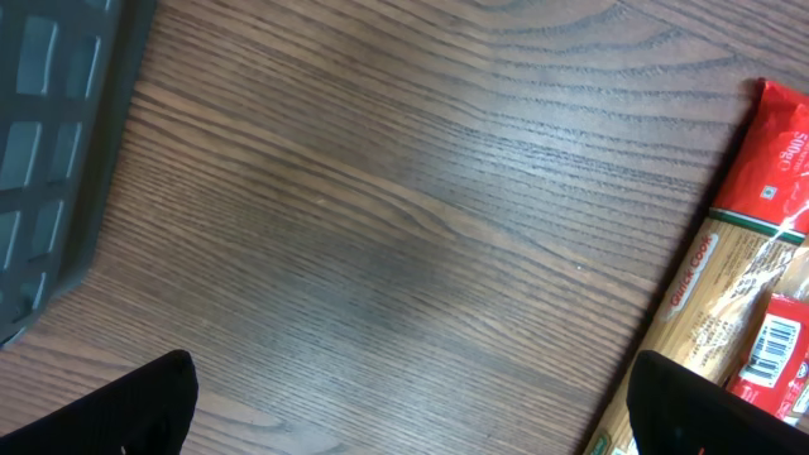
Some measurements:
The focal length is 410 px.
Left or right: which lateral move takes the gripper away from the package at <751, 234>?
Left.

Gripper should approach the red packet at <767, 383>. Up or down in the image?
Down.

To back the gripper away from the red packet at <767, 383> along the image's horizontal axis, should it move left or right?
Left.

